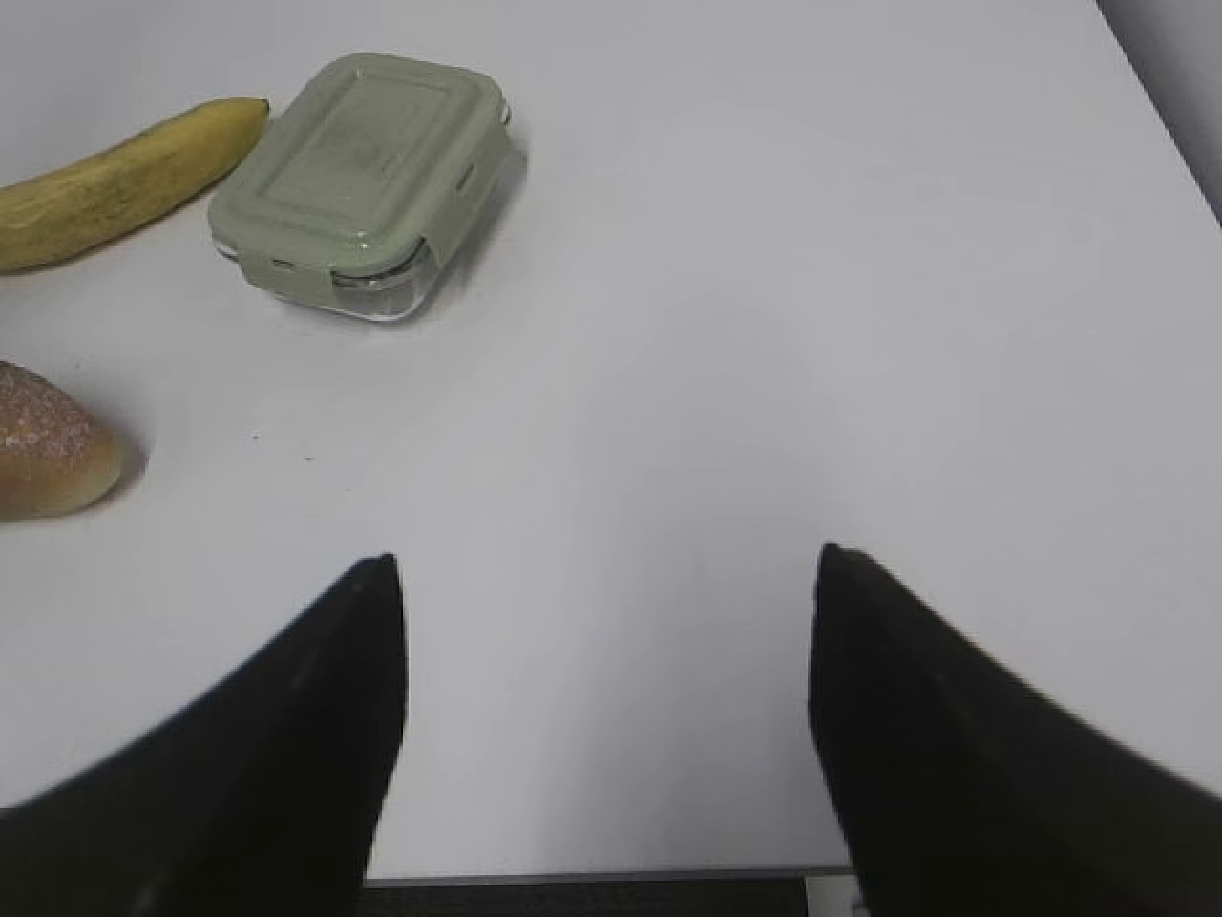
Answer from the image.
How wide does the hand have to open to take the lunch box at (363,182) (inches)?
4 inches
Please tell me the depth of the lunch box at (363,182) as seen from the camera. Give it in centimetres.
42 centimetres
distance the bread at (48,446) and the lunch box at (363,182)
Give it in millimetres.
166 millimetres
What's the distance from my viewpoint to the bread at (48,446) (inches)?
14 inches
